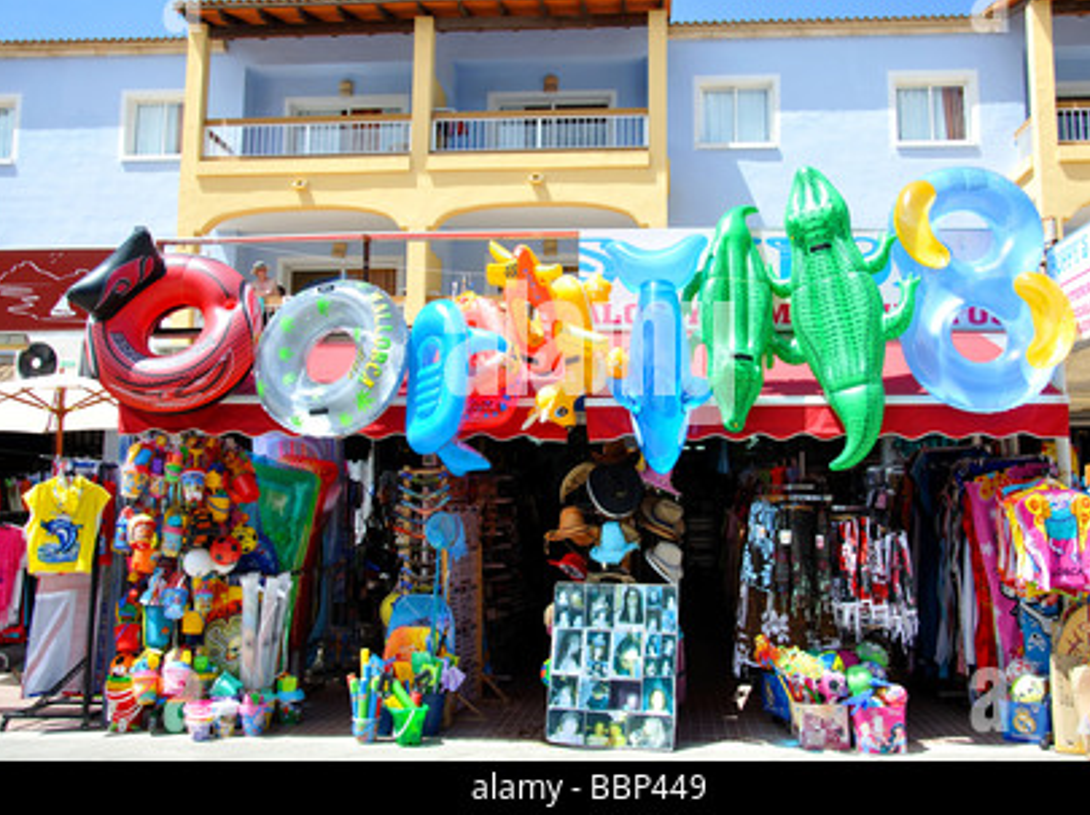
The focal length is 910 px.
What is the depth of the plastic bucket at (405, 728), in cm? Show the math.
Endpoints: (409, 706), (409, 746)
True span ≈ 26.3 cm
Apparent span = 746 - 706 = 40 px
Distance = focal length · true span / apparent span = 910 · 26.3 / 40 = 598.3 cm
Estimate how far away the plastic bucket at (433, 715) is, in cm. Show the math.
Endpoints: (434, 693), (434, 736)
True span ≈ 29.2 cm
Apparent span = 736 - 693 = 43 px
Distance = focal length · true span / apparent span = 910 · 29.2 / 43 = 618.0 cm
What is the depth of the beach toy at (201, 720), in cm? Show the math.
Endpoints: (199, 699), (199, 741)
True span ≈ 28.5 cm
Apparent span = 741 - 699 = 42 px
Distance = focal length · true span / apparent span = 910 · 28.5 / 42 = 617.5 cm
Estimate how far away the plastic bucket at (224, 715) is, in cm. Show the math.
Endpoints: (226, 697), (226, 737)
True span ≈ 27.1 cm
Apparent span = 737 - 697 = 40 px
Distance = focal length · true span / apparent span = 910 · 27.1 / 40 = 616.5 cm
